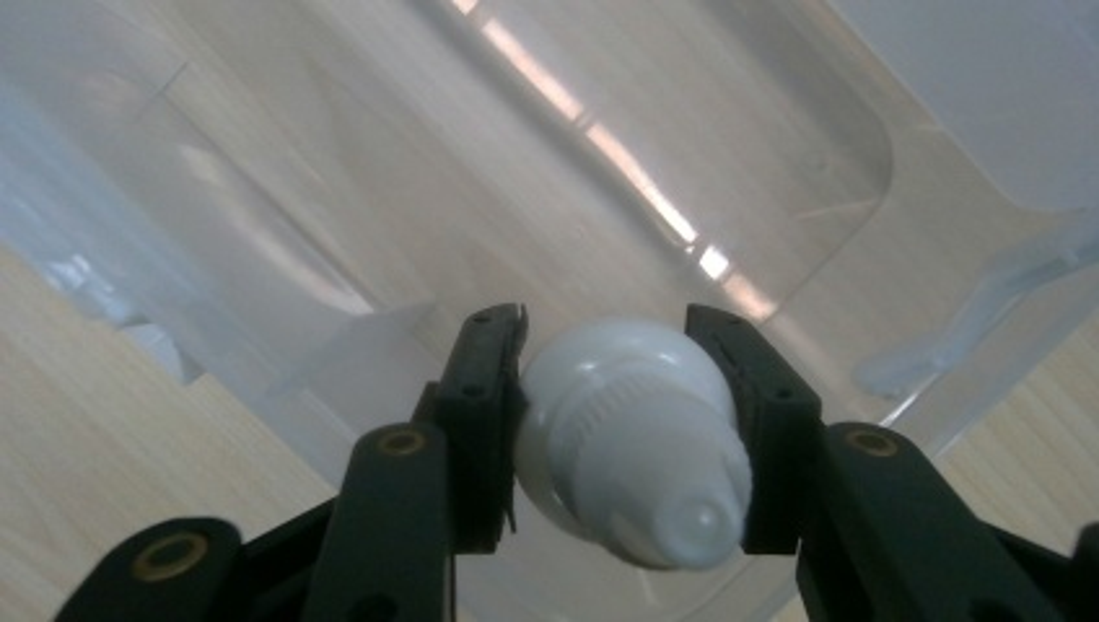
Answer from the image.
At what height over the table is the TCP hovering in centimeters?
9.6 cm.
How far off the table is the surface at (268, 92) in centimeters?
0.0 cm.
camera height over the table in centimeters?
20.7 cm.
